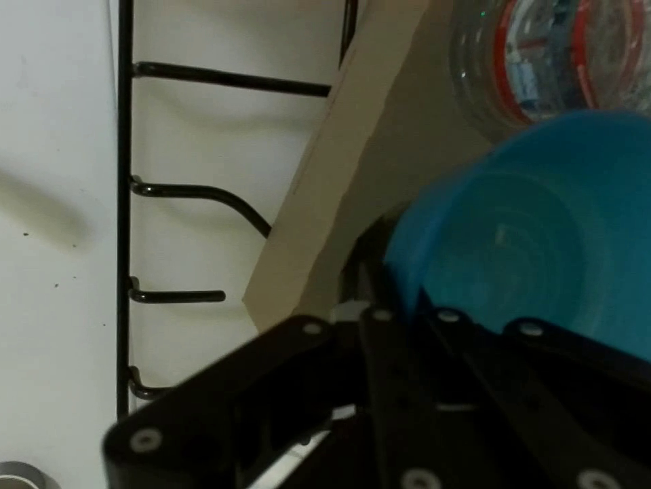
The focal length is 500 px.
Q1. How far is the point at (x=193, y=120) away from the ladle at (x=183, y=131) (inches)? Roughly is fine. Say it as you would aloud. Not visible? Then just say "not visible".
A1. not visible

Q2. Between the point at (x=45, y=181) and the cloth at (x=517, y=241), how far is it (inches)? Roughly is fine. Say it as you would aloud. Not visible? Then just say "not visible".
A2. not visible

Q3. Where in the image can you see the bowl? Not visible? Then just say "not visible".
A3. (x=566, y=231)

